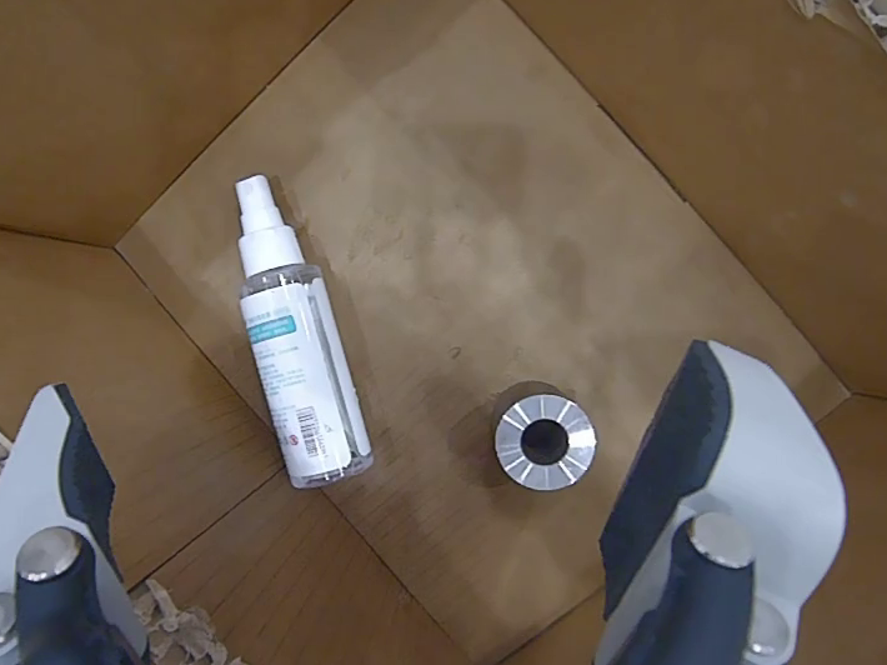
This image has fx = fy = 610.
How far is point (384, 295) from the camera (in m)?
0.290
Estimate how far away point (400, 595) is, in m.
0.286
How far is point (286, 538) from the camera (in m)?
0.242
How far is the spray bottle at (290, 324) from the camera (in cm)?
26.8
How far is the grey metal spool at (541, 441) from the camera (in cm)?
23.6
